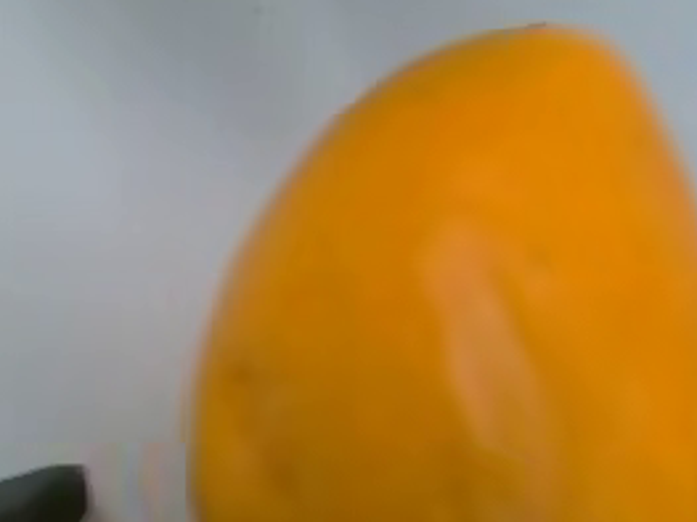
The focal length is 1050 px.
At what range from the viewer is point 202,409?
0.240 feet

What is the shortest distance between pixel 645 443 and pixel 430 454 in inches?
0.53

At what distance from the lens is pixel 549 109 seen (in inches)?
3.02

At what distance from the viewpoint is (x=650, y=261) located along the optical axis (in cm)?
7.2

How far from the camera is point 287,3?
135 mm

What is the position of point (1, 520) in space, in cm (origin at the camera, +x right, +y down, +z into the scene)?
(-2.6, 1.9, 7.5)

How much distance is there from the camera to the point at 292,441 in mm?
65

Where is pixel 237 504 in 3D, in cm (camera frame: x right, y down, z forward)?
(-0.7, 1.6, 6.7)

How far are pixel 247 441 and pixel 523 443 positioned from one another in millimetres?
18

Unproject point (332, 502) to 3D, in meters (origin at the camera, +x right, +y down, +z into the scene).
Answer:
(-0.001, 0.015, 0.063)

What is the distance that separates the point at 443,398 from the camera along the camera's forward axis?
0.201 ft

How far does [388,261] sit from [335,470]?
13 mm

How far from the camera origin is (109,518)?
0.333 feet

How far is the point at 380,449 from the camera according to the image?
0.203 feet

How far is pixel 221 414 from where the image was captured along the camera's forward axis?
0.231ft
